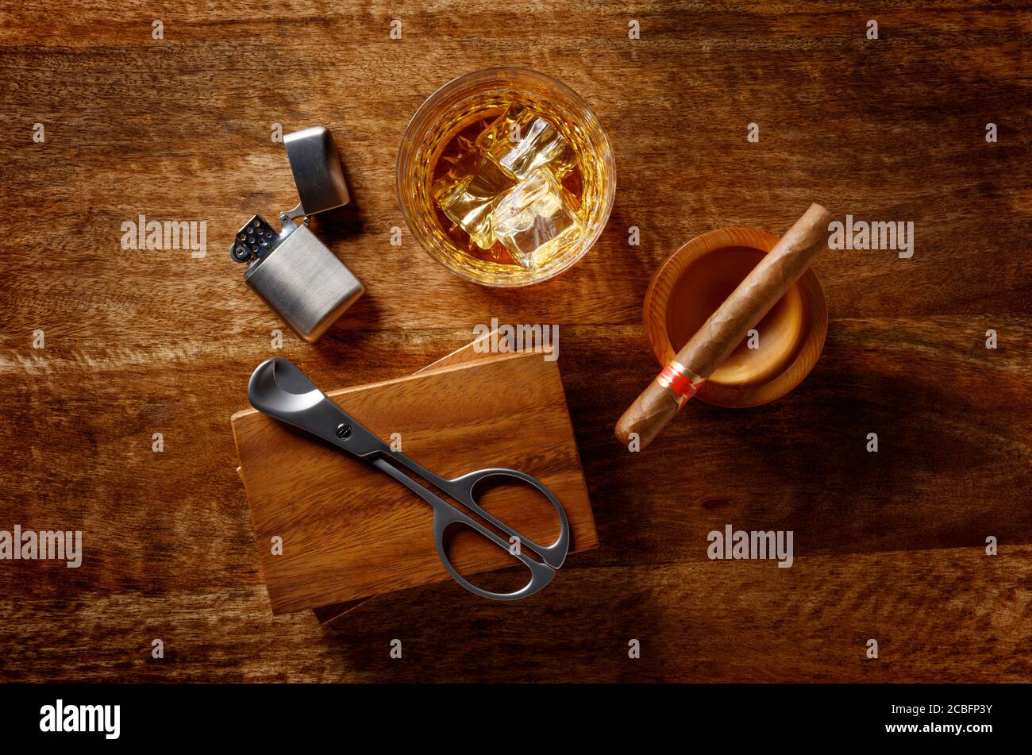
Prompt: Depth reading at the lighter lid seen at x=316, y=171?
Response: Around 0.439m.

Prompt: Where along the depth axis is point x=115, y=649, counting from the camera?
Response: Around 0.473m.

Prompt: What depth does the camera see the ice cube seen at x=535, y=217 at?
Response: Around 0.431m.

Prompt: depth of the cigar seen at x=725, y=328
Response: Around 0.404m.

Prompt: How far does the cigar cutter scissors seen at x=362, y=444 lie from the point of view of this shot?
Response: Around 0.418m.

